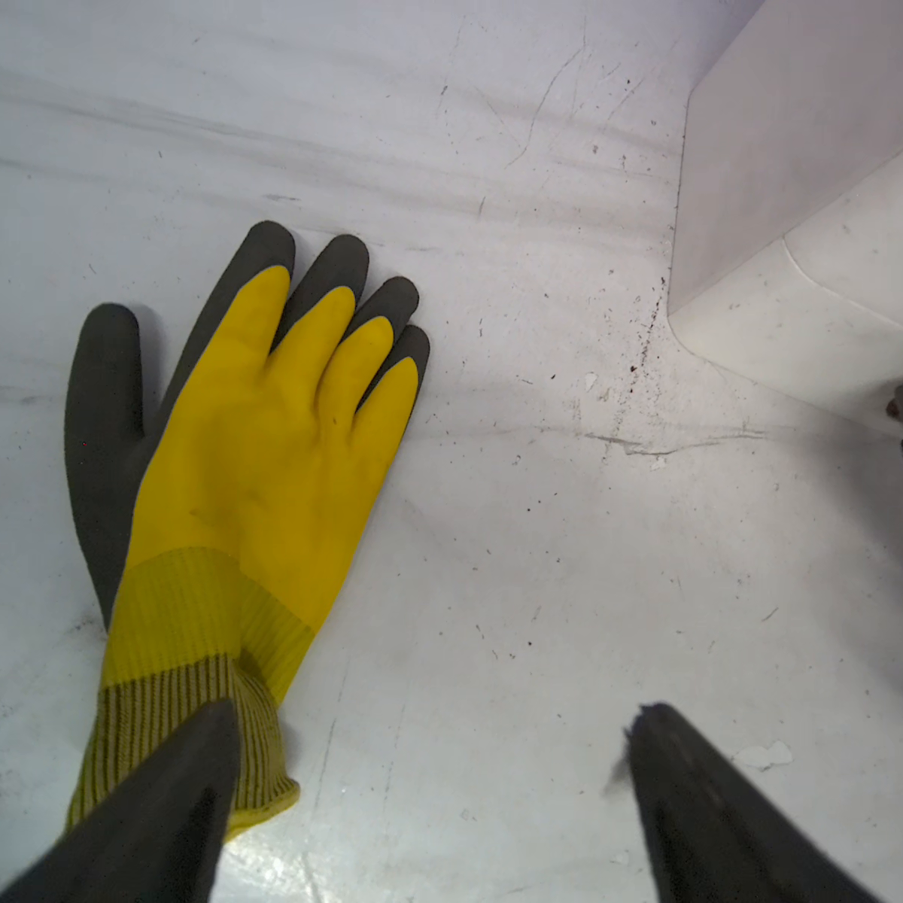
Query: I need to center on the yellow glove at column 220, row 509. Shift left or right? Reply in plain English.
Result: The yellow glove at column 220, row 509 lies to the gripper's left.
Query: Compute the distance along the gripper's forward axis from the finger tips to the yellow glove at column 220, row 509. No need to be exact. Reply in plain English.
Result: Measured along the approach axis, the fingertips are short of the yellow glove at column 220, row 509 by 94 millimeters.
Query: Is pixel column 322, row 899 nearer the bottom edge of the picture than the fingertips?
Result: Yes.
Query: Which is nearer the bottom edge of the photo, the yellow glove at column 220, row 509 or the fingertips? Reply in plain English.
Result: The fingertips are closer to the bottom edge than the yellow glove at column 220, row 509.
